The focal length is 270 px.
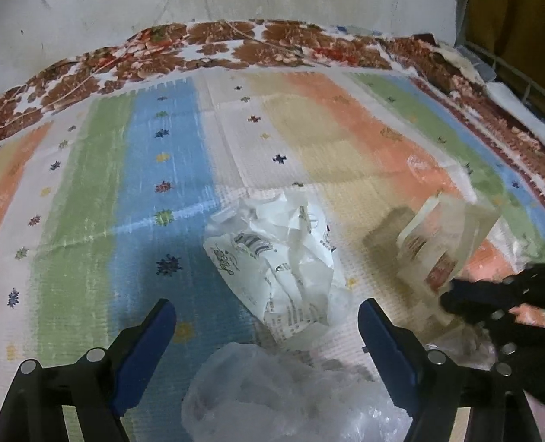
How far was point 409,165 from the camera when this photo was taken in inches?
13.01

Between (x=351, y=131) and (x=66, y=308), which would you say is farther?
(x=351, y=131)

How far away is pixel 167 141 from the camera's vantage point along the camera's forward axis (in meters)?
0.346

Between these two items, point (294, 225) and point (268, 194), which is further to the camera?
point (268, 194)

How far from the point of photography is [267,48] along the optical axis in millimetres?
652

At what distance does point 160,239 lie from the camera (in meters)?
0.239

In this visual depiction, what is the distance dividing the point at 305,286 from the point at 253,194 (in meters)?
0.135

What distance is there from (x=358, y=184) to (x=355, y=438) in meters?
0.257

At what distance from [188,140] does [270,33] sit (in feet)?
1.984

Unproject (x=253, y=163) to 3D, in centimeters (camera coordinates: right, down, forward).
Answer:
(-2.2, -6.9, 31.5)

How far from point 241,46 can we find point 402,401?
0.823 m

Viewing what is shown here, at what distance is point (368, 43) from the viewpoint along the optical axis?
72.3cm

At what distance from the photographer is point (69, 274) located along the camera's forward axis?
0.665ft

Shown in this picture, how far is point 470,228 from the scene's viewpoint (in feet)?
0.523

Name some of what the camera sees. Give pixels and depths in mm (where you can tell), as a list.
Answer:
- printed white bag (285, 260): 182 mm
- crumpled clear plastic bag (285, 420)
- striped mat (90, 191): 278 mm

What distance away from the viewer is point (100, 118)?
40.4 centimetres

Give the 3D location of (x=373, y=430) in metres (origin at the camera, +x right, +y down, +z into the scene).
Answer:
(0.057, 0.115, 0.104)

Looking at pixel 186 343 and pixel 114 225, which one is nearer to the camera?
pixel 186 343
